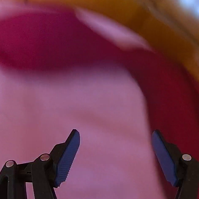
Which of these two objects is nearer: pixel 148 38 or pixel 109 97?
pixel 109 97

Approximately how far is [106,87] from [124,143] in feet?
0.37

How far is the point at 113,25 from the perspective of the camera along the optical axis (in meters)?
0.32

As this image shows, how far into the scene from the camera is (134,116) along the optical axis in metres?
0.24

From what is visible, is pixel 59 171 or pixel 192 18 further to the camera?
pixel 192 18

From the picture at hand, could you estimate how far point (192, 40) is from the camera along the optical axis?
315 millimetres

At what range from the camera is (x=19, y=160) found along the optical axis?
0.437ft

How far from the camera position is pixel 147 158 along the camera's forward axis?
0.669 ft

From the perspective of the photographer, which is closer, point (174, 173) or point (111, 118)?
point (174, 173)

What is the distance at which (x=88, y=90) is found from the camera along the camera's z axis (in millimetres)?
233

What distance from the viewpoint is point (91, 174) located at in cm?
16.3

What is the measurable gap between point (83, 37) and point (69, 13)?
86mm

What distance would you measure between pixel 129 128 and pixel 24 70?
21.5 cm

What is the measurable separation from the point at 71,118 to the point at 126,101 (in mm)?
118

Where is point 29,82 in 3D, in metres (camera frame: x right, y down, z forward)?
(-0.117, -0.026, 0.191)

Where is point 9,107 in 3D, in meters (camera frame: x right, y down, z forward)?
(-0.134, 0.013, 0.159)

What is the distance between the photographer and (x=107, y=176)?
168mm

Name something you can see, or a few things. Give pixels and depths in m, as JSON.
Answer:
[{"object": "dark red garment", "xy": [49, 43], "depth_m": 0.243}]
